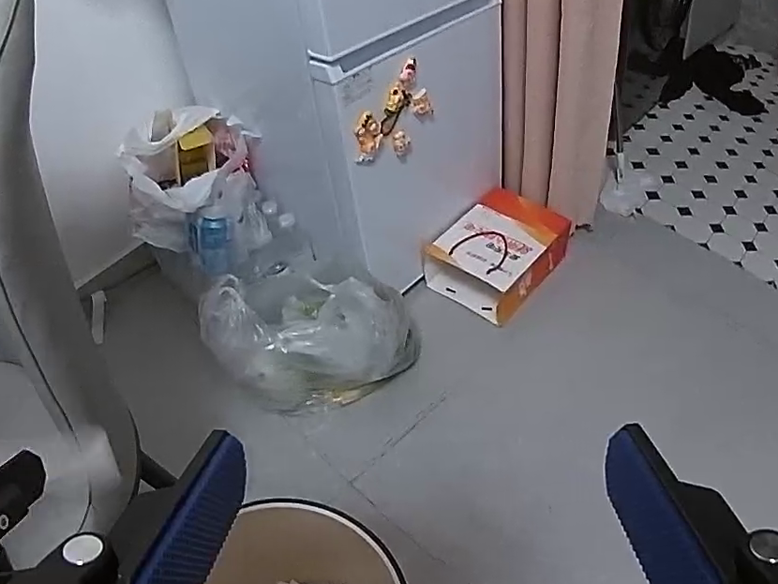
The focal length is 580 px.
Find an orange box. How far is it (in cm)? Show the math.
Pixel: (508, 243)
Edges: (451, 299), (537, 205)
Size in the image = sqrt((537 - 451)^2 + (299 - 205)^2) = 127 px
True size ≈ 28.9 cm
Distance = focal length * true size / size in the image = 580 * 28.9 / 127 = 132.0 cm
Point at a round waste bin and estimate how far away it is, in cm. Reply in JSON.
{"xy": [279, 539], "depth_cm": 56.3}
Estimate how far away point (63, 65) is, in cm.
96.8
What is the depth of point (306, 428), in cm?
104.8
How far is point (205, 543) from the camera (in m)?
0.088
